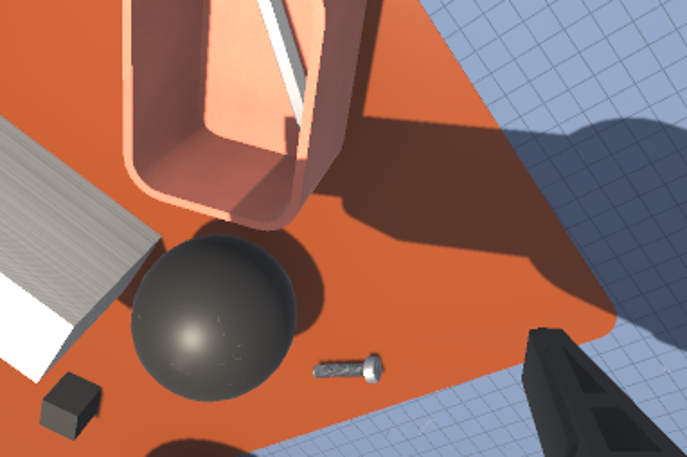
How should I move, left or right, to get my gripper in line with the block at 71,405?
A. right B. left
Answer:
B
Shift the hand to face the bolt at 351,369: how much over and up or down?
A. 2 cm right and 13 cm up B. 2 cm right and 13 cm down
Answer:
B
Right or left: which way to slide the gripper toward the block at 13,241?
A. left B. right
Answer:
A
Shift the hand to face the bin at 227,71: how much over and up or down?
A. 3 cm right and 1 cm up B. 3 cm left and 1 cm up
Answer:
B
The ball is to the right of the end effector, true?
A. Yes B. No
Answer:
B
